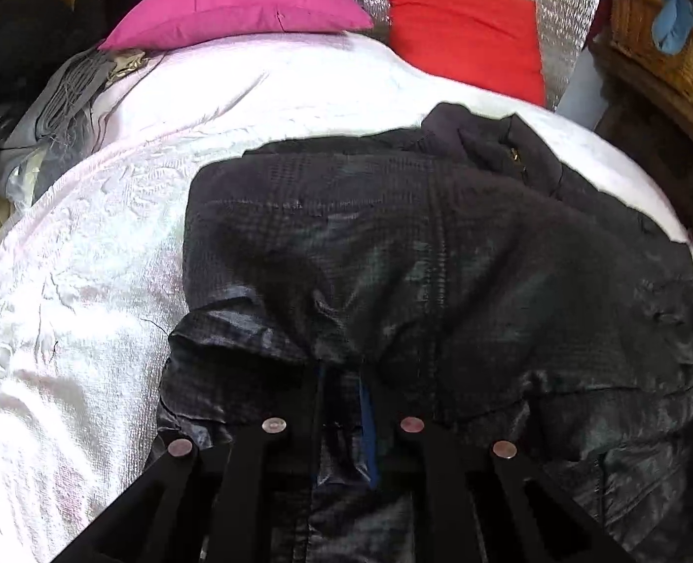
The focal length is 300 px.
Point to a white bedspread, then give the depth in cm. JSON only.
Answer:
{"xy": [94, 272], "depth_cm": 17.3}

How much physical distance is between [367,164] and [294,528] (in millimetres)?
196

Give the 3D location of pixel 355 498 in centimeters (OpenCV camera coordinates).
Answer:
(0.4, 8.8, 10.0)

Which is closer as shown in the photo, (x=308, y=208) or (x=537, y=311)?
(x=537, y=311)

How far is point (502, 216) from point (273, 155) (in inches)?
5.63

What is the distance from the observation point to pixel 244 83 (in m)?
0.317

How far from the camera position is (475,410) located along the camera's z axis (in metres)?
0.113

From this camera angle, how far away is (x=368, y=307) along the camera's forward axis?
4.92 inches

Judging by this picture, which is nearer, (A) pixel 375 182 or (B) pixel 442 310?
(B) pixel 442 310

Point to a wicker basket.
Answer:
(677, 68)

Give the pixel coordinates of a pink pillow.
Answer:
(243, 5)

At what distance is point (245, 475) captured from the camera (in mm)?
55

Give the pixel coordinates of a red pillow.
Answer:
[465, 30]

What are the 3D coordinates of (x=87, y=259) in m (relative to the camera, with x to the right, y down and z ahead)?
(-0.213, -0.019, 0.180)

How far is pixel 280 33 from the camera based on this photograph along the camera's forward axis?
0.322 metres

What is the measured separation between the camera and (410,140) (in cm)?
24.6

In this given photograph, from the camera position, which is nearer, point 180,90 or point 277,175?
point 277,175

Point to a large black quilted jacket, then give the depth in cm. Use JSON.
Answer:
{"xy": [416, 246], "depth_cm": 13.6}

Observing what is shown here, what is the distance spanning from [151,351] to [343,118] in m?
0.298

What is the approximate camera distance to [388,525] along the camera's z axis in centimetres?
9.2

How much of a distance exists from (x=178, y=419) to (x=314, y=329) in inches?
2.82

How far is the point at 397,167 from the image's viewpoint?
0.586 ft
